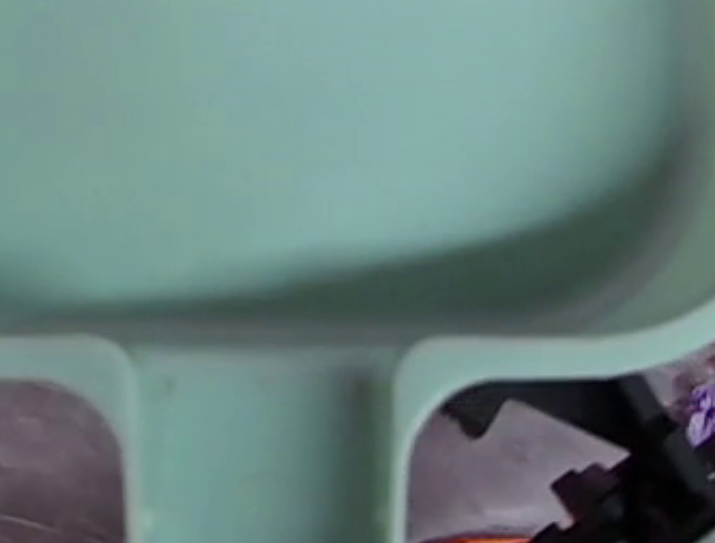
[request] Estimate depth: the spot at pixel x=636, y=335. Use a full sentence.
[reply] The camera depth at the spot at pixel x=636, y=335 is 80 mm.
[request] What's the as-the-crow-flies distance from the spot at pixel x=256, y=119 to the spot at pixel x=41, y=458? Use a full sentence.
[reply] distance from the spot at pixel x=256, y=119 to the spot at pixel x=41, y=458 is roughly 264 mm
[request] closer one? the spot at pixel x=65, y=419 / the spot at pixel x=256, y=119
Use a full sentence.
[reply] Depth-wise, of the spot at pixel x=65, y=419 and the spot at pixel x=256, y=119, the nearer is the spot at pixel x=256, y=119.
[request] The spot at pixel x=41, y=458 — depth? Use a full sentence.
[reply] From the viewpoint of this photo, the spot at pixel x=41, y=458 is 335 mm away.
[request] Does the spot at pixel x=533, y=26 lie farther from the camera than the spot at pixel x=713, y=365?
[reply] No
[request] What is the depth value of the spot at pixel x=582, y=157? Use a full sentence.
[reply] Seen from the camera, the spot at pixel x=582, y=157 lies at a depth of 117 mm.
